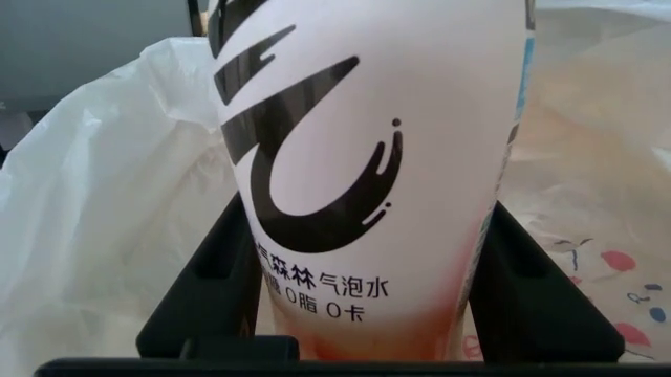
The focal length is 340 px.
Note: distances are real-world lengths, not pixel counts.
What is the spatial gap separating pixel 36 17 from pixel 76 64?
6.3cm

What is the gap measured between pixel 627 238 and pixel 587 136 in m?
0.056

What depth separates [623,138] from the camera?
150 millimetres

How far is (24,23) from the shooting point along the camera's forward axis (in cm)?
36.0

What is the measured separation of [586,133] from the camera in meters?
0.154

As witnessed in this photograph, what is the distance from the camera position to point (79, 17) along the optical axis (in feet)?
1.134

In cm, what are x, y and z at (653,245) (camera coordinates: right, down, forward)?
(15.1, 2.7, 16.1)

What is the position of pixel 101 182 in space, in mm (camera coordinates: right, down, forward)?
(-89, -3, 130)

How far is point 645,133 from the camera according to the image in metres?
0.147

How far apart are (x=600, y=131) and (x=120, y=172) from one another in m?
0.207

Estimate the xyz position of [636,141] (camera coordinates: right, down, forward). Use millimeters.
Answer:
(131, -21, 148)

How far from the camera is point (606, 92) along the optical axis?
15.0cm

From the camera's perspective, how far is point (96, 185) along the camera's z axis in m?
0.129

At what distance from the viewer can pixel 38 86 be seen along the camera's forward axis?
0.374 meters

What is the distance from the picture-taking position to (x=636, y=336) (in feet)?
0.564
